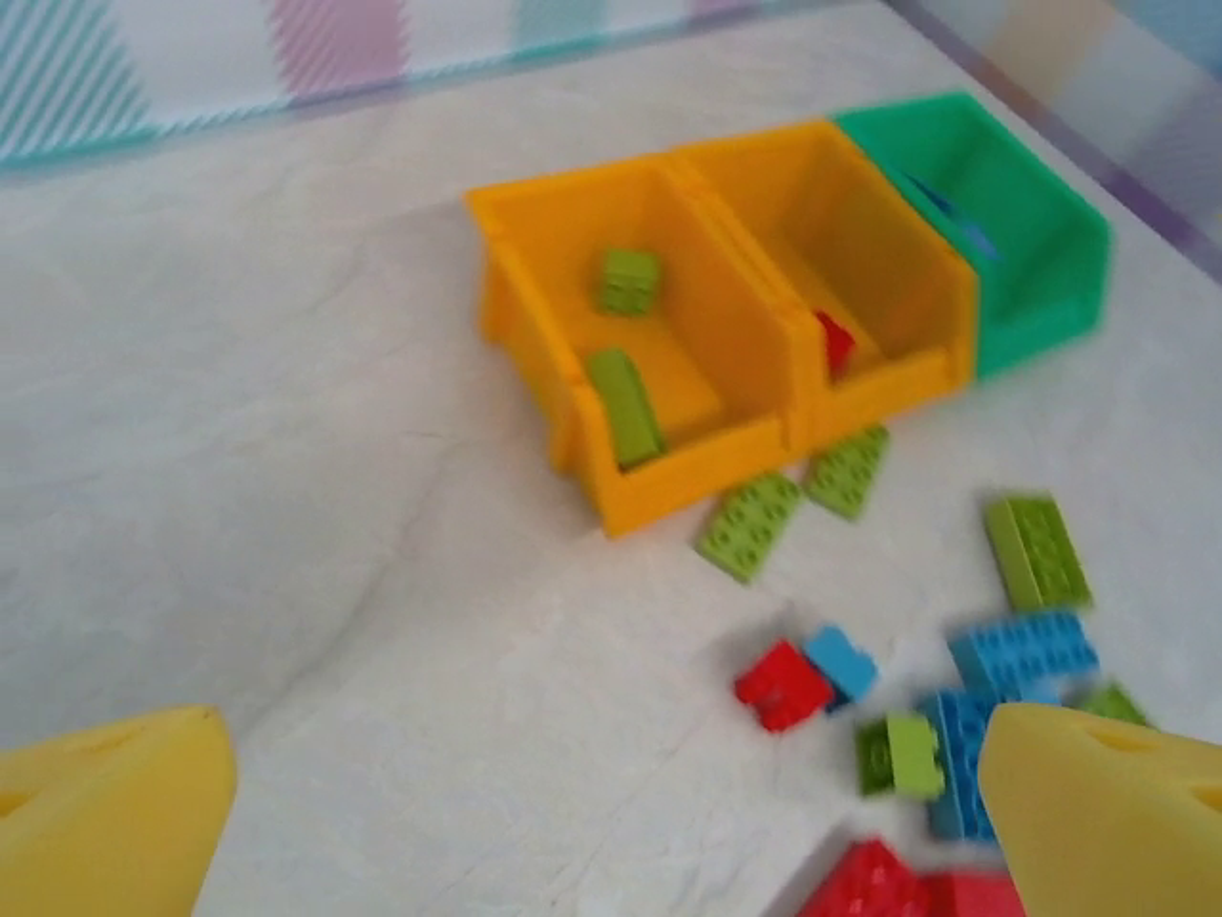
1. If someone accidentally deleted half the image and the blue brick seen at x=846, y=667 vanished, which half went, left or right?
right
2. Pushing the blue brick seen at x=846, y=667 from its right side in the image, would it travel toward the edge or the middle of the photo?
the middle
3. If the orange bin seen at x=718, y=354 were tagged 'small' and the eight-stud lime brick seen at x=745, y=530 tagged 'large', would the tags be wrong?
yes
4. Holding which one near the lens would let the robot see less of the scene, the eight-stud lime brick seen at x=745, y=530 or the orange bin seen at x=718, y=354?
the orange bin
